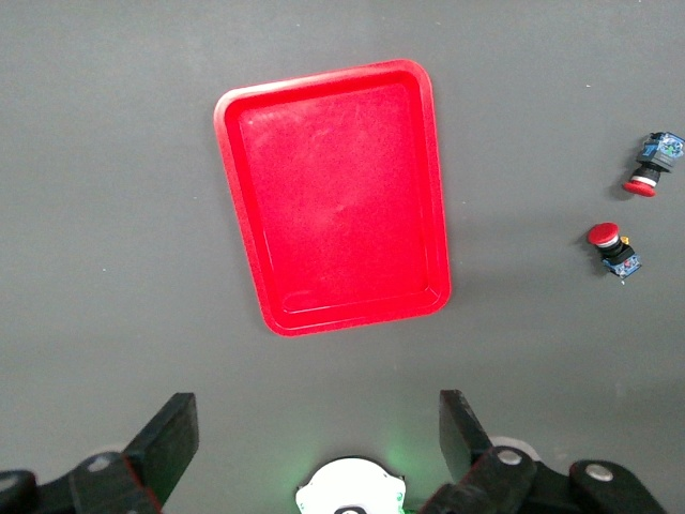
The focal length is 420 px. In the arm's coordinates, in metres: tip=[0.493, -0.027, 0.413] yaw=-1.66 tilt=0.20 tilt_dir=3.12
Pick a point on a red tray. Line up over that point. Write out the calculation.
Red tray: at (332, 163)
Where the gripper would land: (333, 220)
Error right in the image ≈ 0.000 m
Error up in the image ≈ 0.075 m
Image right, in the arm's axes = (cos(yaw), sin(yaw)) = (cos(-1.66), sin(-1.66)) = (-0.089, -0.996)
Image up, in the arm's axes = (-sin(yaw), cos(yaw)) = (0.996, -0.089)
Move = error right * image right + error up * image up = 0.000 * (-0.089, -0.996) + 0.075 * (0.996, -0.089) = (0.075, -0.007) m
Goal = tip + move = (0.493, -0.027) + (0.075, -0.007) = (0.568, -0.034) m
Distance to move = sqrt(0.075^2 + (-0.007)^2) = 0.075 m
Lined up before the move (within 0.02 m)? 0.075 >= 0.02, so no
